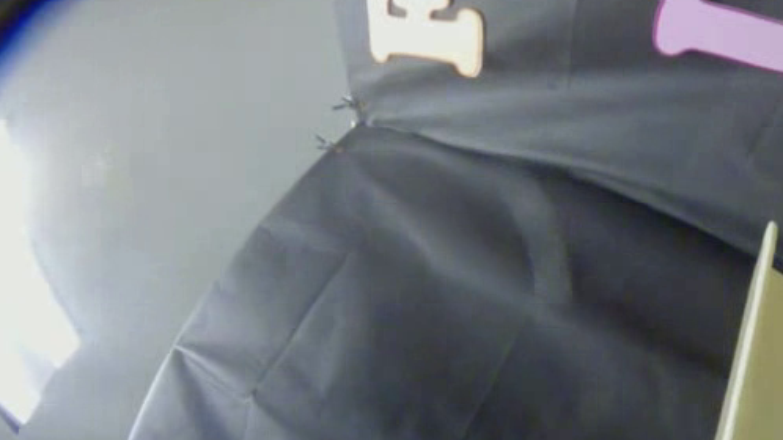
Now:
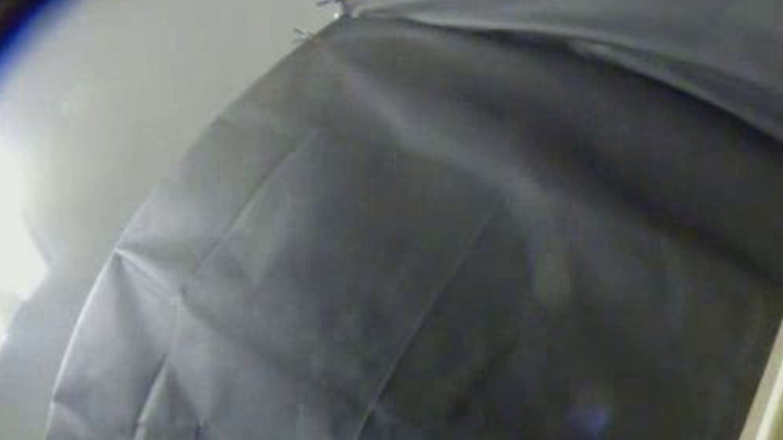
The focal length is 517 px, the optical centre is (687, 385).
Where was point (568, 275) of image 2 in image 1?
[581, 387]
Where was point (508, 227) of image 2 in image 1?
[530, 347]
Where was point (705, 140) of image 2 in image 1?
[684, 261]
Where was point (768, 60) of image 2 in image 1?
[733, 185]
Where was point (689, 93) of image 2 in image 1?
[670, 216]
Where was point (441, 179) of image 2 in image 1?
[471, 305]
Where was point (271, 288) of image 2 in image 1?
[334, 394]
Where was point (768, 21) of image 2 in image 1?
[730, 150]
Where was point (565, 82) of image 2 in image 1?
[565, 211]
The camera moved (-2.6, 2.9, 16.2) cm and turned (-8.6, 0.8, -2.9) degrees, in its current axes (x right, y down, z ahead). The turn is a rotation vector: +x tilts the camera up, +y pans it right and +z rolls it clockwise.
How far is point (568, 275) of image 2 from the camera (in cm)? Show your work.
Same point in image 1: (581, 387)
Lens distortion: too large to triangulate
Estimated depth: about 56.4 cm
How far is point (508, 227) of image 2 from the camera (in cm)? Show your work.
Same point in image 1: (530, 347)
Lens distortion: too large to triangulate
Estimated depth: about 56.3 cm
